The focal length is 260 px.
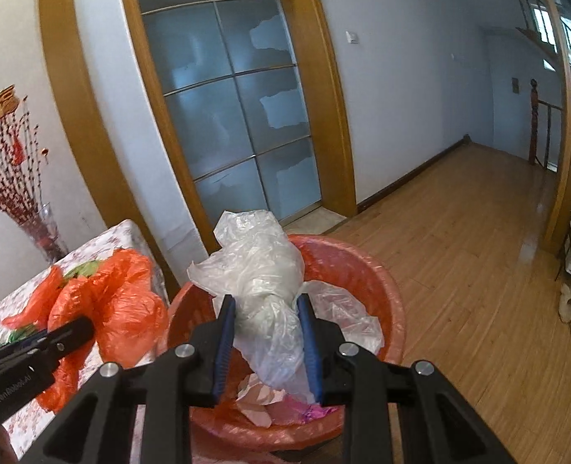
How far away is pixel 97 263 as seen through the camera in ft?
1.263

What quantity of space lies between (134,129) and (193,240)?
1.902 ft

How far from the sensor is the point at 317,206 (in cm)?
194.6

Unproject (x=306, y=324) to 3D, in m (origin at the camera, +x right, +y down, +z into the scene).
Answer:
(0.009, 0.036, 0.096)

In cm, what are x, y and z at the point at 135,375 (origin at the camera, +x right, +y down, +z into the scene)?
(-4.7, 4.5, 6.1)

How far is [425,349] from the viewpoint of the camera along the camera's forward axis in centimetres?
85.7

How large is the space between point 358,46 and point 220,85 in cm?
92.3

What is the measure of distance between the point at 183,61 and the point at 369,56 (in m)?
1.181

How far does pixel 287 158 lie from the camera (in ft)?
5.417

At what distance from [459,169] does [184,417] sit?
9.592ft

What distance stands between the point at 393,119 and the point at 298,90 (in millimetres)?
774

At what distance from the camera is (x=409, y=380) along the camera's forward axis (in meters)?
0.064

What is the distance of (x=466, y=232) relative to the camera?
1.391 meters

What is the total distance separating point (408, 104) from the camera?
176.0 cm

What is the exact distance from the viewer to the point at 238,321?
11.0 centimetres

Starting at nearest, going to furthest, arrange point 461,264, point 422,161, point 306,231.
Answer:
point 461,264 → point 306,231 → point 422,161

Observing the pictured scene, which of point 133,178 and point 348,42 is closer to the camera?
point 133,178

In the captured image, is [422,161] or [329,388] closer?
[329,388]

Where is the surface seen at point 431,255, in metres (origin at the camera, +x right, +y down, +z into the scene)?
(0.844, 0.129, 1.295)

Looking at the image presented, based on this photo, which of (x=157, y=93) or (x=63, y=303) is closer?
(x=63, y=303)

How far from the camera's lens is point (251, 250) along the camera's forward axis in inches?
5.62

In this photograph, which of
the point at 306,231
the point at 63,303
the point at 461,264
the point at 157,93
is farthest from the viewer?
the point at 306,231

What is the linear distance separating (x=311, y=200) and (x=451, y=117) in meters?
2.137
